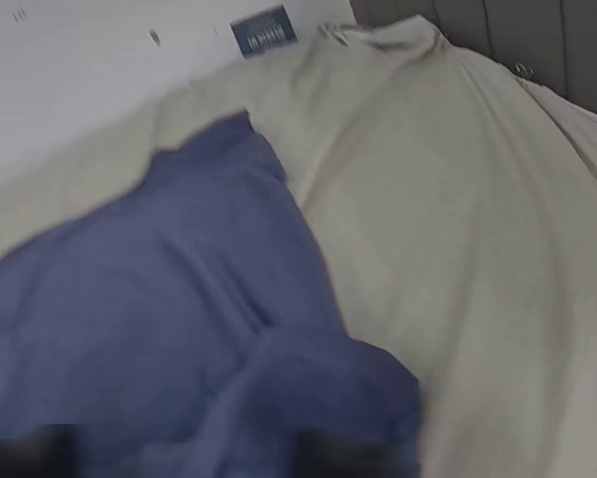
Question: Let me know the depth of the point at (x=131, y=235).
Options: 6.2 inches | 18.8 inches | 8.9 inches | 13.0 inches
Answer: 18.8 inches

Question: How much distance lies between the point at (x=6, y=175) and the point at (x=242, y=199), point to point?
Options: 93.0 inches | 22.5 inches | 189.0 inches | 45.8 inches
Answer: 45.8 inches

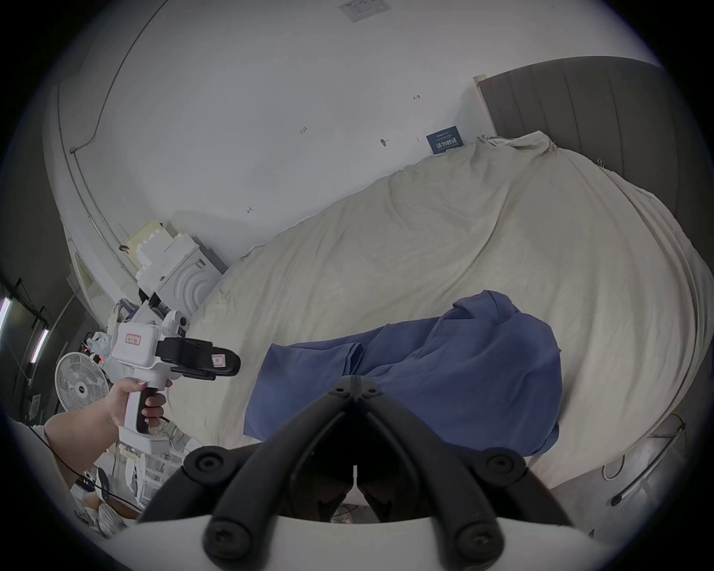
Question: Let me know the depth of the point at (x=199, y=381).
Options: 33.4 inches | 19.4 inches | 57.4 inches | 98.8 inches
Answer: 19.4 inches

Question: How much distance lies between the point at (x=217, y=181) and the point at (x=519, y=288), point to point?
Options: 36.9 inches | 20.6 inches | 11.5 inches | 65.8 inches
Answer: 65.8 inches

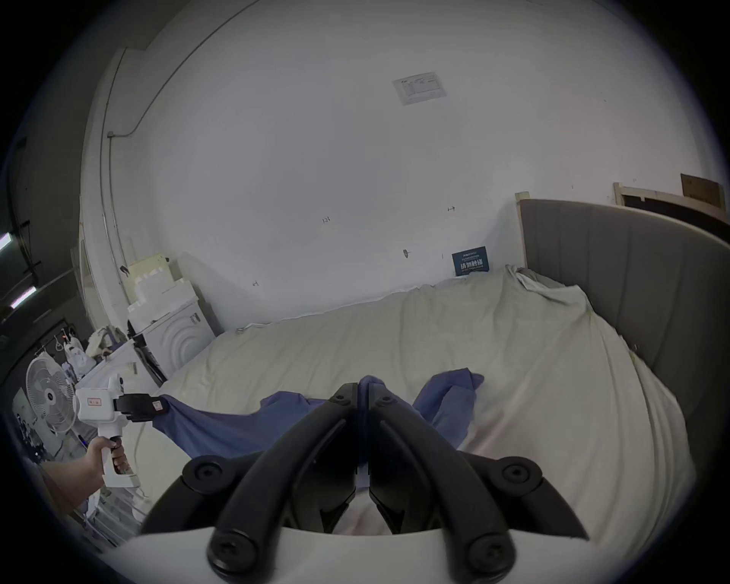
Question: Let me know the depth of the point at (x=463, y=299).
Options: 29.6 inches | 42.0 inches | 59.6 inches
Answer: 29.6 inches

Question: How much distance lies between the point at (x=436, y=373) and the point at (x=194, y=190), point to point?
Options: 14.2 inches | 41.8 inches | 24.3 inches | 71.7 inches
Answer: 71.7 inches

